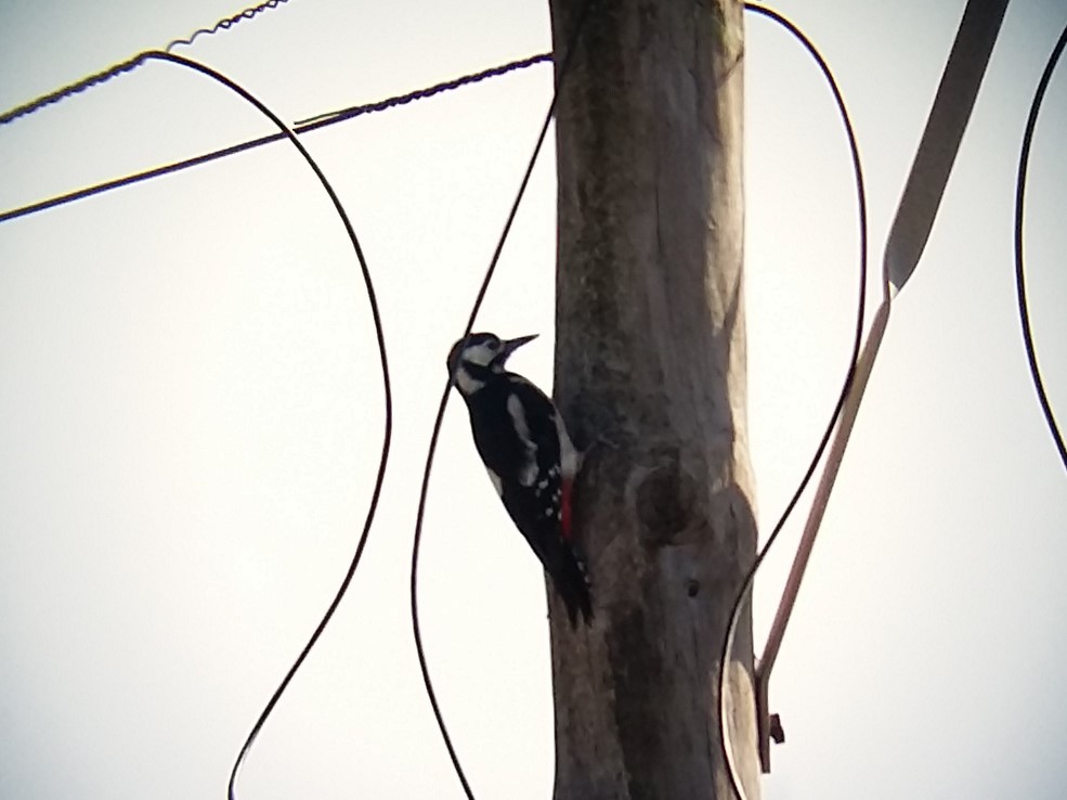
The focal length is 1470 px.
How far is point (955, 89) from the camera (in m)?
0.806
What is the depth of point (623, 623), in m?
0.757
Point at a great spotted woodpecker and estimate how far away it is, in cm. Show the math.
Position in the image: (524, 459)
Opposite edges: (477, 335), (589, 621)
Size in the image = sqrt((589 - 477)^2 + (621 - 335)^2) = 307 px
Physical size ≈ 21.0 cm
Depth = focal length * physical size / size in the image = 1470 * 21.0 / 307 = 100.6 cm
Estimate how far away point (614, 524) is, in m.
0.779
